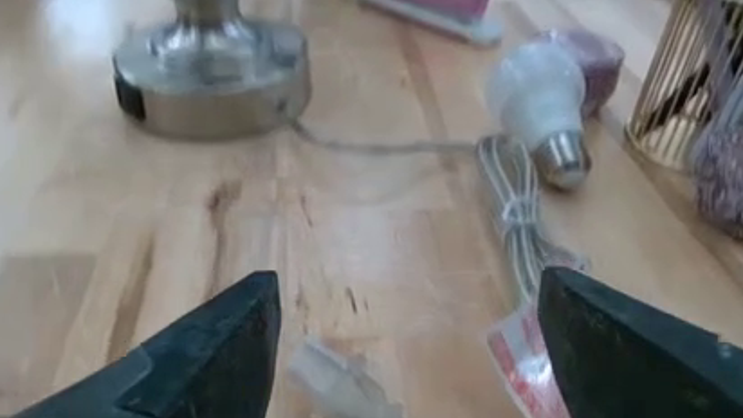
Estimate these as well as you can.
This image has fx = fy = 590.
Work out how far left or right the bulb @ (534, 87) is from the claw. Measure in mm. 90 mm to the right
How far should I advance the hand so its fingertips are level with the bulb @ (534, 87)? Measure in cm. about 23.5 cm
